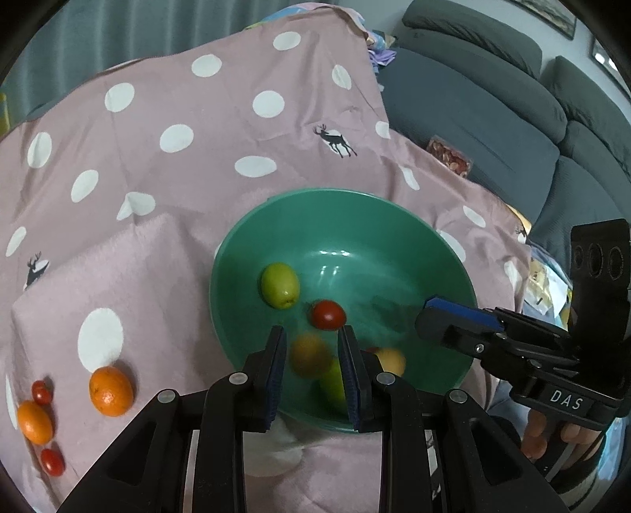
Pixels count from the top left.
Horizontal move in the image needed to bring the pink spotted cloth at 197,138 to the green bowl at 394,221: right.
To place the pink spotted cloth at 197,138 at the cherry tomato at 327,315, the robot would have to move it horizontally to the right in the image.
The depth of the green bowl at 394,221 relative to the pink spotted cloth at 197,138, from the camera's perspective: closer.
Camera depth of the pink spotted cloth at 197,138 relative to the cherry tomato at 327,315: farther.
